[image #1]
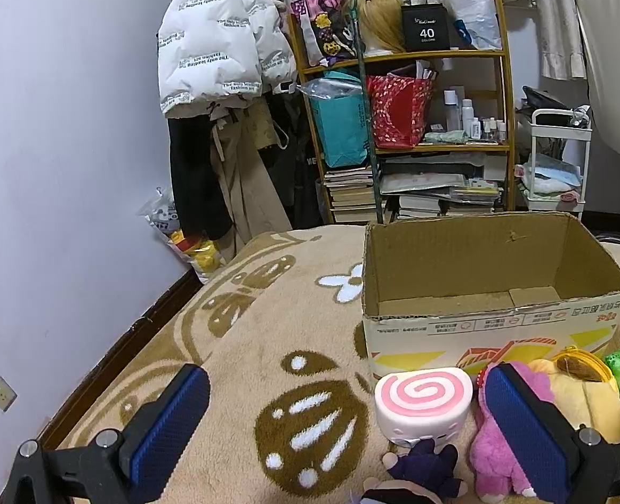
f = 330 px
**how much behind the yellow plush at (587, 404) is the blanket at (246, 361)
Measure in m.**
0.207

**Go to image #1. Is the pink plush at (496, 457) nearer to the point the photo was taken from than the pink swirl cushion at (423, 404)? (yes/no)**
Yes.

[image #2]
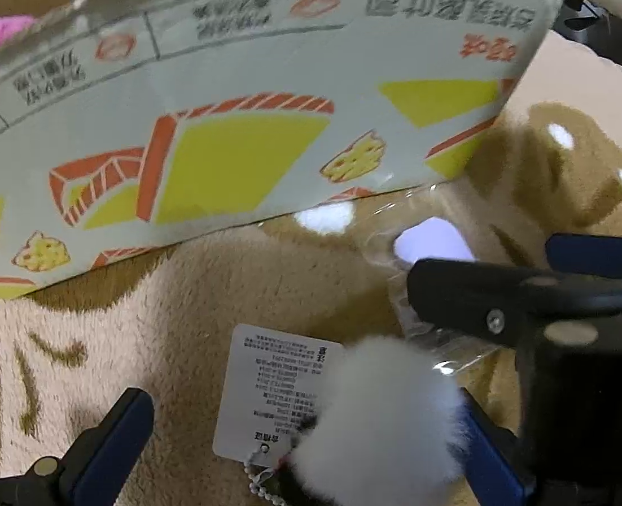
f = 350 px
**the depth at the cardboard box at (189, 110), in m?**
0.075

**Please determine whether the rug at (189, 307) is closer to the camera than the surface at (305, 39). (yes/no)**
No.

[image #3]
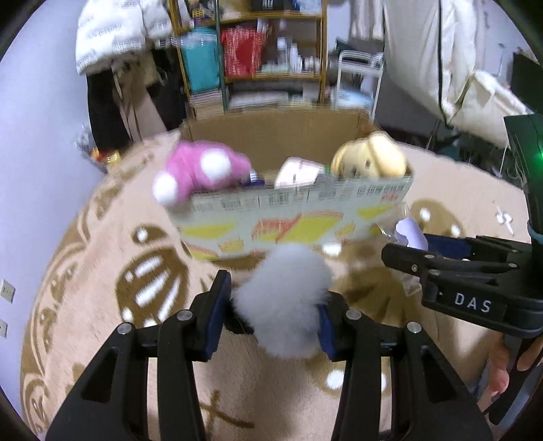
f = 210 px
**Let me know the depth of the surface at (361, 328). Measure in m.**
0.065

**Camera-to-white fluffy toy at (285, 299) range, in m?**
0.091

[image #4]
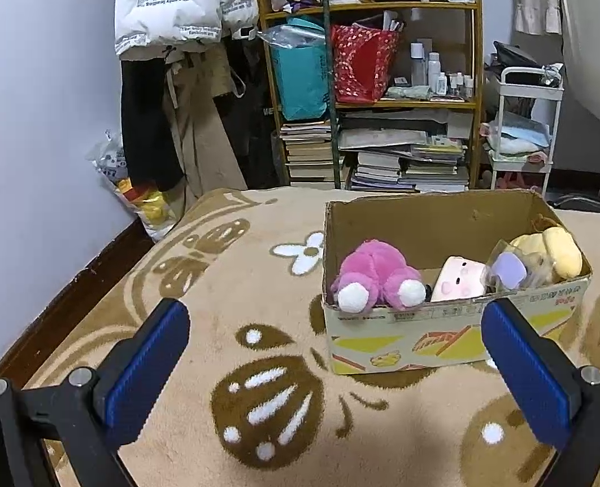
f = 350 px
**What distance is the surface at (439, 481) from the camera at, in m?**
0.223

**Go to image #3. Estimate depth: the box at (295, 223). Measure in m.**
0.235

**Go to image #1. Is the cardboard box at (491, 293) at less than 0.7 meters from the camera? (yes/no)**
Yes.

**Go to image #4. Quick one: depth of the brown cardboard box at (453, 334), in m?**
0.271

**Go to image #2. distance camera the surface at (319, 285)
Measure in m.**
0.131

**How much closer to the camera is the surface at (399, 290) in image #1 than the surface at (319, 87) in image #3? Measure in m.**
0.525

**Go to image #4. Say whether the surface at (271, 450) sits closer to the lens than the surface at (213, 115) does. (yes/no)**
Yes.

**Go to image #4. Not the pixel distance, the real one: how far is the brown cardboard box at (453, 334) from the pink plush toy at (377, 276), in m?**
0.096

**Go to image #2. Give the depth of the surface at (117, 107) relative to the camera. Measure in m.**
0.065

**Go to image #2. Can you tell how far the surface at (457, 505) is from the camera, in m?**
0.100

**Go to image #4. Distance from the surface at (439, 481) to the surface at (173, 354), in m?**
0.256

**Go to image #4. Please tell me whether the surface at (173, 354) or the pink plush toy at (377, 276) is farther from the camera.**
pink plush toy at (377, 276)

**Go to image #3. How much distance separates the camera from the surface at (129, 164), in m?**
0.462

